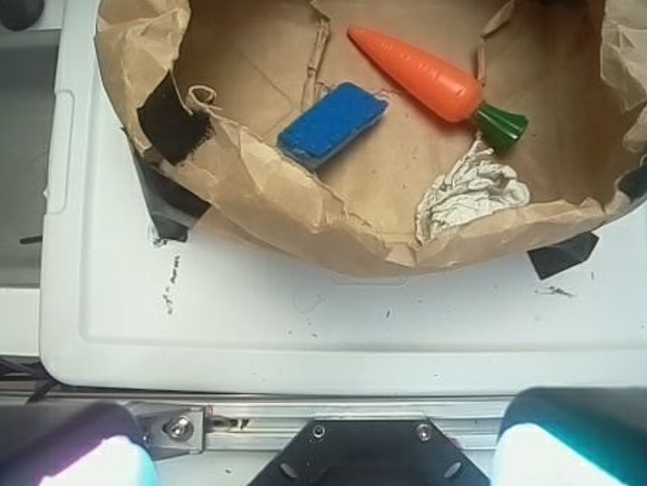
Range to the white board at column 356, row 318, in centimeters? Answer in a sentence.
The z-distance from the camera to the white board at column 356, row 318 is 28.3 centimeters.
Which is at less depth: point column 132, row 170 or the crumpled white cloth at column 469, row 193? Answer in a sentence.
Of the two, point column 132, row 170 and the crumpled white cloth at column 469, row 193, the one nearest the camera is the crumpled white cloth at column 469, row 193.
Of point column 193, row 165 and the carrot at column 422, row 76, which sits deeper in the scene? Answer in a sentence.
Between point column 193, row 165 and the carrot at column 422, row 76, the object deeper in the scene is the carrot at column 422, row 76.
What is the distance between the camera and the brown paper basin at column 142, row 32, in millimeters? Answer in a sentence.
The brown paper basin at column 142, row 32 has a depth from the camera of 189 millimeters.
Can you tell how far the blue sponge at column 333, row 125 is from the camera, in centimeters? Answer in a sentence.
The blue sponge at column 333, row 125 is at a depth of 26.3 centimeters.
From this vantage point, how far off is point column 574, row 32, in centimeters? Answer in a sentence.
From where the picture was taken, point column 574, row 32 is about 28.2 centimeters away.
